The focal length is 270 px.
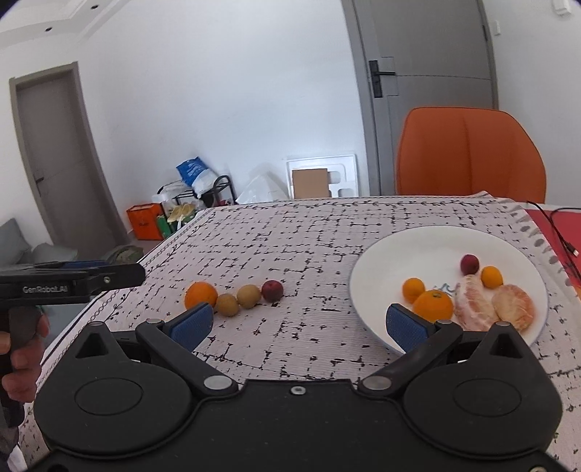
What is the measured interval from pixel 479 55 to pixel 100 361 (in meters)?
1.883

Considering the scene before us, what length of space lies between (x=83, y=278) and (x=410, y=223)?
0.405m

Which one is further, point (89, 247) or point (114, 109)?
point (89, 247)

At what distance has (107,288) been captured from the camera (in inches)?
6.50

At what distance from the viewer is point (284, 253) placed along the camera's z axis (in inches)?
15.01

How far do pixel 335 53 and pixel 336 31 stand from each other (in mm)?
150

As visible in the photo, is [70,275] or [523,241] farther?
[523,241]

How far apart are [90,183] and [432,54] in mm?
3025

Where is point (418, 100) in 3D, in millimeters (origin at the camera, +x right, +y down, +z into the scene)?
(709, -823, 1343)

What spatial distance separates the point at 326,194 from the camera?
1.765m

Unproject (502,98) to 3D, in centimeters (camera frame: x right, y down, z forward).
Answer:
(119.9, -82.7, 108.9)

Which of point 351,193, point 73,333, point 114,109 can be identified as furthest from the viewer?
point 114,109

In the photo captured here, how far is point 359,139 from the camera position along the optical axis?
5.215 feet

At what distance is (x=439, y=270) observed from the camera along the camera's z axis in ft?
0.929

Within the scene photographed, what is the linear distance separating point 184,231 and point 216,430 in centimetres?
54.5

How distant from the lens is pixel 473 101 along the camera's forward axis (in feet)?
4.005

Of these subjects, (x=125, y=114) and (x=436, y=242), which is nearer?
(x=436, y=242)

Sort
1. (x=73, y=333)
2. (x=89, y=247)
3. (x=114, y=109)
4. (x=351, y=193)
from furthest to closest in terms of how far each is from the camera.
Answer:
(x=89, y=247), (x=114, y=109), (x=351, y=193), (x=73, y=333)

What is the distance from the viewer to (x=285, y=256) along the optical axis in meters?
0.376

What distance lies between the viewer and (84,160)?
6.412ft

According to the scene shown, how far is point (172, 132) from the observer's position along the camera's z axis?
1.912 m

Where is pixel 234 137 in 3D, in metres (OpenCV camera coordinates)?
(-0.459, -0.731, 1.817)

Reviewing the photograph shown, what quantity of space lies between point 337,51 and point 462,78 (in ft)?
2.543
